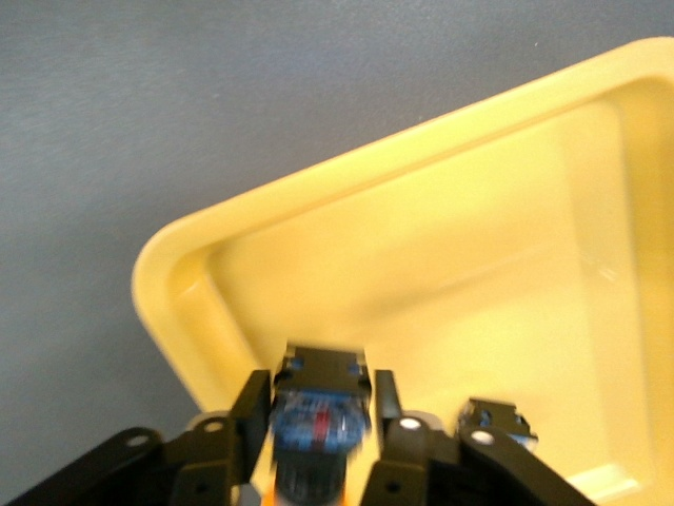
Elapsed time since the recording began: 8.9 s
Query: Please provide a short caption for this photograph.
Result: Robot gripper above a container
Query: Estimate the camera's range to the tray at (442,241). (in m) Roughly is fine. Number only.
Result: 0.21
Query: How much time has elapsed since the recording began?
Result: 8.9 seconds
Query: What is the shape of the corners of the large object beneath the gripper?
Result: Rounded
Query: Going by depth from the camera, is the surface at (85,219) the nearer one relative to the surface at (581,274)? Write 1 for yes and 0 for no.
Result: 1
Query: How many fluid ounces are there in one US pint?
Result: There are 16 US fluid ounces in one US pint.
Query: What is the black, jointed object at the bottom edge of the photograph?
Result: It appears to be the robot's gripper.
